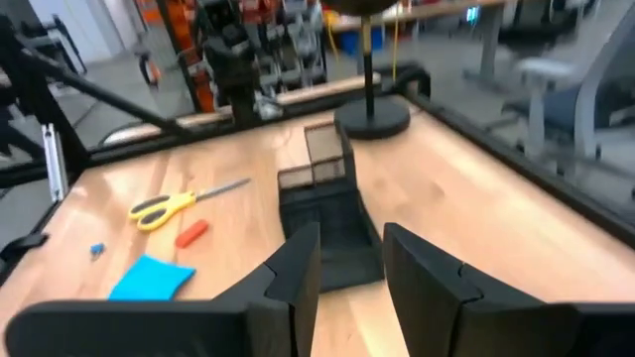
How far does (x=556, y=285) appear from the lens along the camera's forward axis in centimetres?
30.8

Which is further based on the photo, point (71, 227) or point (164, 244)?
point (71, 227)

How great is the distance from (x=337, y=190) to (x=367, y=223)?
5.8 centimetres

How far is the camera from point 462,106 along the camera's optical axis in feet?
8.291

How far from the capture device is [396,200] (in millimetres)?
446

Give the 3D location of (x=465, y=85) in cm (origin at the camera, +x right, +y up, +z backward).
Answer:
(133.1, 85.2, -288.0)

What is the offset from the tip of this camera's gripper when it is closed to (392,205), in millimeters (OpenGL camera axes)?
(90, -18, -328)

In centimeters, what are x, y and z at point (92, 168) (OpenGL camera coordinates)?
(-47.8, 2.4, -66.5)

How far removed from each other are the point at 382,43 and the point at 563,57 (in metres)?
1.797

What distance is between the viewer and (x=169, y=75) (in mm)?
2581

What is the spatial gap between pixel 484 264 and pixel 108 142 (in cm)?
79.4

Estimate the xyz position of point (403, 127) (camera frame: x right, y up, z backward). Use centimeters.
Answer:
(15.9, 9.8, -60.3)

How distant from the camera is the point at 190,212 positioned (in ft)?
1.603

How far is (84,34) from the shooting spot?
15.240 ft

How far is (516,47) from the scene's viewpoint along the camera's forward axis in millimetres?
2669

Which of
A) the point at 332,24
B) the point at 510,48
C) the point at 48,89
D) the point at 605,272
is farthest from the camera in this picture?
the point at 510,48

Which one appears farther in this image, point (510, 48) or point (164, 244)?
point (510, 48)

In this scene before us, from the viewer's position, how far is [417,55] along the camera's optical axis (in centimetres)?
384.1

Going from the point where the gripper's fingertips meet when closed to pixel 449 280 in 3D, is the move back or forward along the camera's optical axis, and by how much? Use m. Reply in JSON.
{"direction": "back", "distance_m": 0.044}

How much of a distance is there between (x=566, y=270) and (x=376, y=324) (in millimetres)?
201

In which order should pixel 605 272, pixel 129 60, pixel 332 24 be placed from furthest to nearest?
pixel 129 60 > pixel 332 24 > pixel 605 272

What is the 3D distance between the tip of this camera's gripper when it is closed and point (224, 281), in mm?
304

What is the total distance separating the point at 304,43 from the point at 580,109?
1564 mm

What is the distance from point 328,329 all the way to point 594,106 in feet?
4.830

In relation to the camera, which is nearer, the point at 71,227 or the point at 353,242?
the point at 353,242

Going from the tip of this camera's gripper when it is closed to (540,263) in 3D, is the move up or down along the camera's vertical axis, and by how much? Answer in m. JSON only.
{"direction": "down", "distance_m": 0.069}

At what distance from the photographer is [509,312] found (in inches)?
1.77
